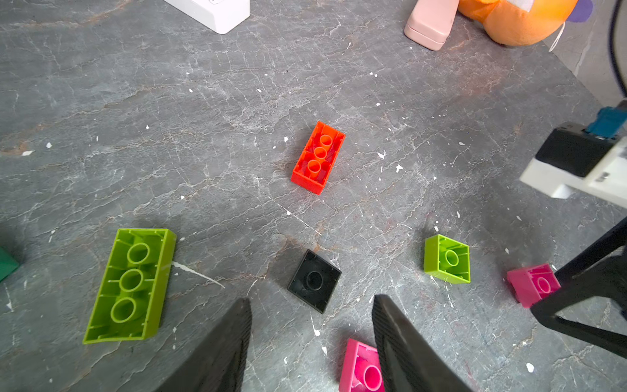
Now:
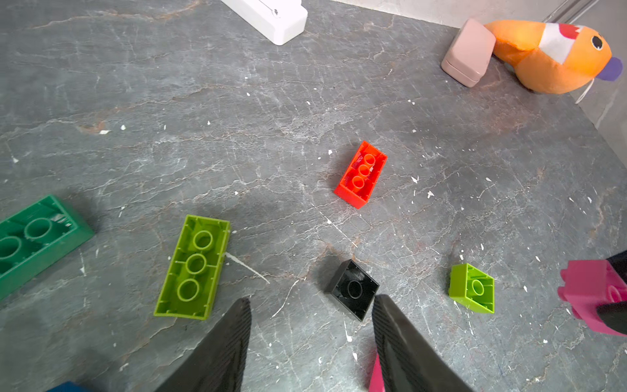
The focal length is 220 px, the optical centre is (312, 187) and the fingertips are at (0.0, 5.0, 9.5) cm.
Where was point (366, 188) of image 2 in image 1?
[324, 171]
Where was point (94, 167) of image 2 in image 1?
[18, 192]
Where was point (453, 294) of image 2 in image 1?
[427, 268]
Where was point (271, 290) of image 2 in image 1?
[227, 294]
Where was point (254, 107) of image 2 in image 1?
[198, 104]
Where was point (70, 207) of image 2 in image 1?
out of view
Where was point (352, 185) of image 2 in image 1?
[308, 170]
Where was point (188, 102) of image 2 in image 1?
[123, 108]
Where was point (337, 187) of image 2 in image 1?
[292, 175]
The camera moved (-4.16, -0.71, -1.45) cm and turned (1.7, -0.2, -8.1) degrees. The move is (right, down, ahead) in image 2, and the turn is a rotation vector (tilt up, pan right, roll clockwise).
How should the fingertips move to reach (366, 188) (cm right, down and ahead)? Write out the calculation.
In image 1: (324, 171)
Lens distortion: small
Without the rotation = (324, 171) rotated by (-1.7, 0.2, 8.1) degrees = (326, 179)
Shift in x = 326 - 366 = -40 px
Pixels from centre = 326 - 312 = 14 px
Depth = (focal length × move right - pixels from centre × move ahead) / shift = (220 × (-4.16) - 14 × (-1.45)) / (-40) = (-915.2 - (-20.3)) / (-40) = -894.9 / (-40) = 22.4 cm
Right of the camera = (x - centre x) × depth / focal length = (366 - 312) × 22.4 / 220 = 5.5 cm
Down from the camera = (y - centre y) × depth / focal length = (188 - 187) × 22.4 / 220 = 0.1 cm
Offset = (right, down, depth) - fingertips = (5.5, 0.1, 22.4) - (0.0, 5.0, 9.5) = (5.5, -4.9, 12.9) cm
Between the fingers? no
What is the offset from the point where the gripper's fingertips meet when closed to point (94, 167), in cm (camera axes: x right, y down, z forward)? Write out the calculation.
In image 1: (18, 192)
Lens distortion: small
Without the rotation = (18, 192) rotated by (-1.7, 0.2, 8.1) degrees = (22, 157)
Shift in x = 22 - 94 = -72 px
Pixels from centre = 22 - 312 = -290 px
Depth = (focal length × move right - pixels from centre × move ahead) / shift = (220 × (-4.16) - (-290) × (-1.45)) / (-72) = (-915.2 - 420.5) / (-72) = -1335.7 / (-72) = 18.6 cm
Right of the camera = (x - centre x) × depth / focal length = (94 - 312) × 18.6 / 220 = -18.4 cm
Down from the camera = (y - centre y) × depth / focal length = (167 - 187) × 18.6 / 220 = -1.7 cm
Offset = (right, down, depth) - fingertips = (-18.4, -1.7, 18.6) - (0.0, 5.0, 9.5) = (-18.4, -6.7, 9.1) cm
Between the fingers? no
